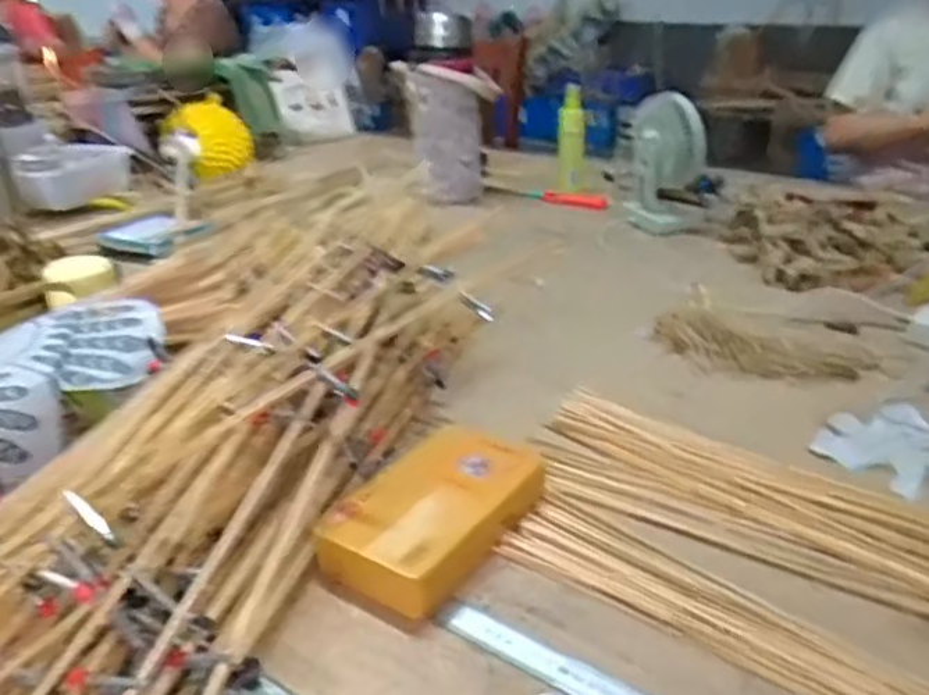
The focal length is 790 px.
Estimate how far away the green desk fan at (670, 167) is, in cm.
132.4
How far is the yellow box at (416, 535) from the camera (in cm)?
63.4
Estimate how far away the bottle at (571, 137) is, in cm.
154.7
